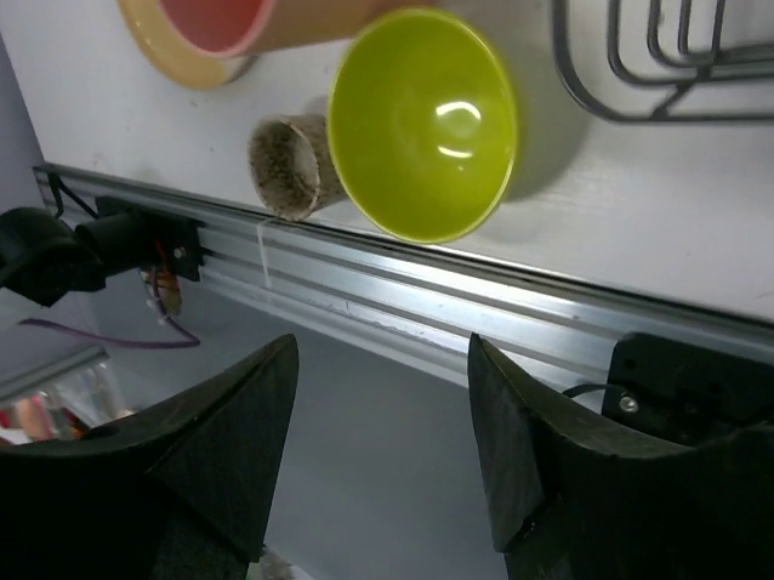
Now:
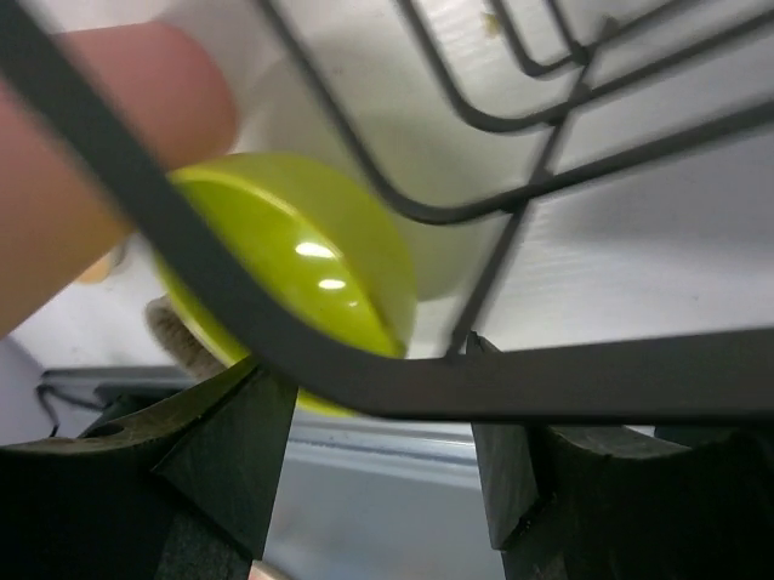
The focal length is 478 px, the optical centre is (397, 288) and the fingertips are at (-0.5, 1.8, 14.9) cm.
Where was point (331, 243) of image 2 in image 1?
[508, 106]
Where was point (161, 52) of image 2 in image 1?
out of view
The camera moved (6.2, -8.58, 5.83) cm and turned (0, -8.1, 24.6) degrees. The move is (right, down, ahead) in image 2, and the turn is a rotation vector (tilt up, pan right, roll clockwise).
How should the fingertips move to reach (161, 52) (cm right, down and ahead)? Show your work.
Same point in image 1: out of view, so can't triangulate
Depth ≈ 17.1 cm
Right of the camera ≈ -8.5 cm
Down from the camera ≈ -8.6 cm
From the fingertips = (right, down, depth) - fingertips = (-8.5, -8.6, 17.1) - (-0.5, 1.8, 14.9) = (-8.0, -10.4, 2.2) cm
Would closing now pinch that exact spot? no
